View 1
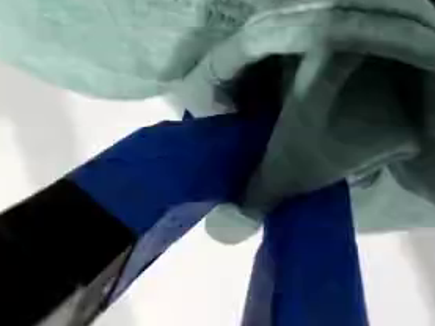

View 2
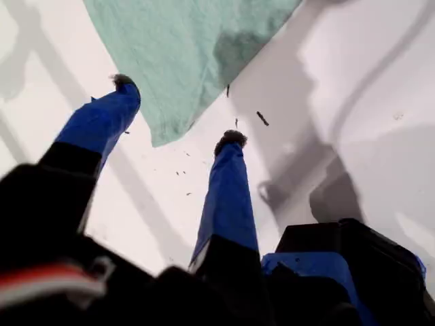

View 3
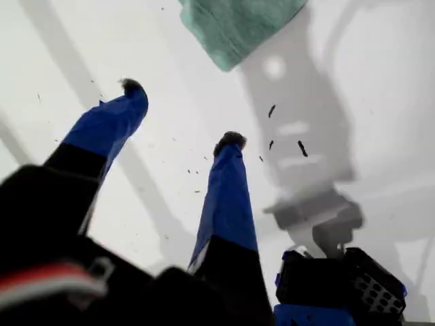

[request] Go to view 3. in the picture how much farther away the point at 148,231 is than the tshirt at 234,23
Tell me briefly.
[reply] The gap is 17.4 cm.
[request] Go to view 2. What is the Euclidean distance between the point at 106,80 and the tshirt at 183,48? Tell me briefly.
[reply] The distance is about 9.1 cm.
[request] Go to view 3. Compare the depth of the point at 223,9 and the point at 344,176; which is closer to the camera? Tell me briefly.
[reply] The point at 223,9, I think.
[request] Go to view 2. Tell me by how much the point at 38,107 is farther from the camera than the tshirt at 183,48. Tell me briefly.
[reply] Something like 9.5 cm.
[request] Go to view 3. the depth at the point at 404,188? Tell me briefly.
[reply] 23.9 cm.
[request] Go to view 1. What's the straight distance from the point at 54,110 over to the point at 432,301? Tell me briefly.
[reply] Somewhere around 15.0 cm.
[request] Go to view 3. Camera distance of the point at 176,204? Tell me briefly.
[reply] Its depth is about 33.7 cm.
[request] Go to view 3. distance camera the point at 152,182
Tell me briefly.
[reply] It's about 33.1 cm away.
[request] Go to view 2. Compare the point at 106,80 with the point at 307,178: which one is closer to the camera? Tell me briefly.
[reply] It's the point at 307,178.
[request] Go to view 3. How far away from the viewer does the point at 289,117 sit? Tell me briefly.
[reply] That's 23.6 cm.
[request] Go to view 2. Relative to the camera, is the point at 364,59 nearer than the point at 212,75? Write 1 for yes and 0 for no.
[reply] 1
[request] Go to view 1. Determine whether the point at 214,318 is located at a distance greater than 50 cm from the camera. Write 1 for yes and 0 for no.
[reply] 0
